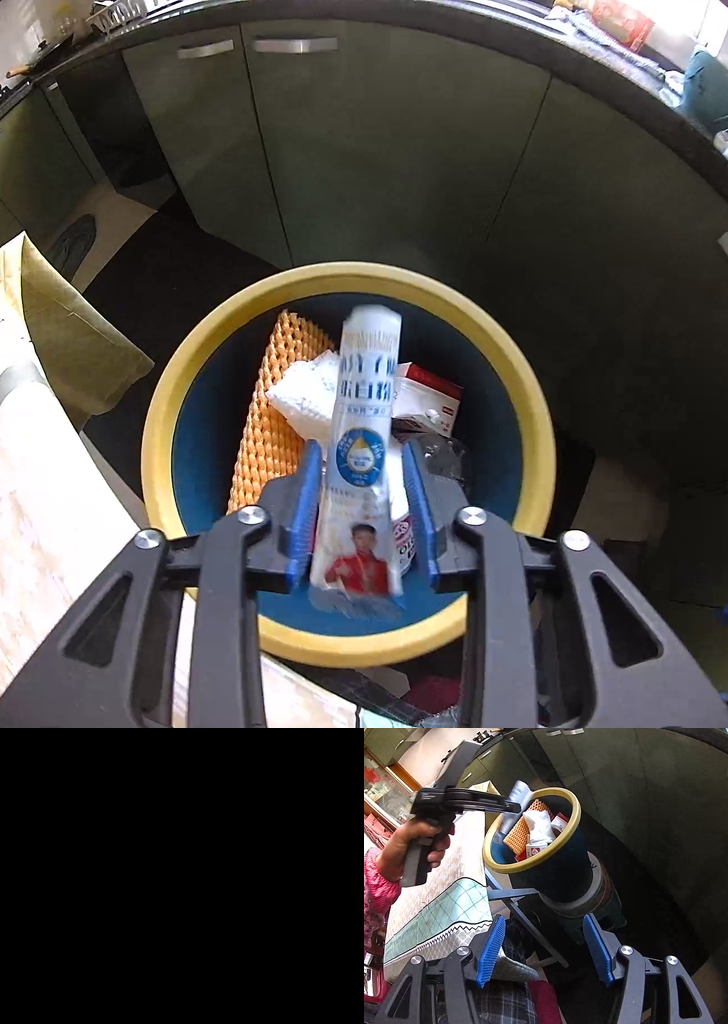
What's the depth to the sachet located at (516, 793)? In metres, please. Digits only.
0.278
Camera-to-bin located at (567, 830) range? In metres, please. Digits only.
0.263
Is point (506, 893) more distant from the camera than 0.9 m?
no
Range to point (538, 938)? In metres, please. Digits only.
0.669
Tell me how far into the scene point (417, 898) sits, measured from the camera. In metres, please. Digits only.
0.346
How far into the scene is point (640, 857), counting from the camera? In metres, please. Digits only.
0.748
